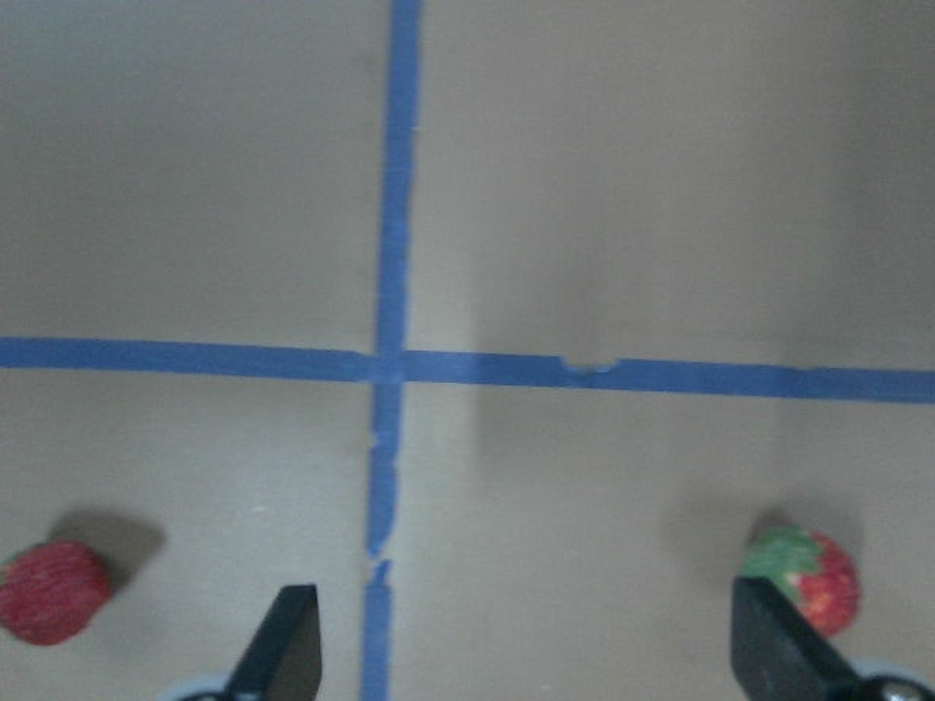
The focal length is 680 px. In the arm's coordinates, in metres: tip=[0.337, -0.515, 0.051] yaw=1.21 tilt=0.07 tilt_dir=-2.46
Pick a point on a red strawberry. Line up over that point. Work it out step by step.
Red strawberry: at (53, 584)
Spot straight below the gripper: (520, 525)
Offset right in the image ≈ -0.140 m
Offset up in the image ≈ -0.011 m
Image right, in the arm's axes = (cos(yaw), sin(yaw)) = (cos(1.21), sin(1.21)) = (0.353, 0.936)
Image up, in the arm's axes = (-sin(yaw), cos(yaw)) = (-0.936, 0.353)
Move = offset right * image right + offset up * image up = -0.140 * (0.353, 0.936) + (-0.011) * (-0.936, 0.353) = (-0.039, -0.135) m
Goal = tip + move = (0.337, -0.515) + (-0.039, -0.135) = (0.298, -0.650) m
Distance to move = sqrt((-0.039)^2 + (-0.135)^2) = 0.141 m
Lined up before the move (within 0.02 m)? 0.141 >= 0.02, so no
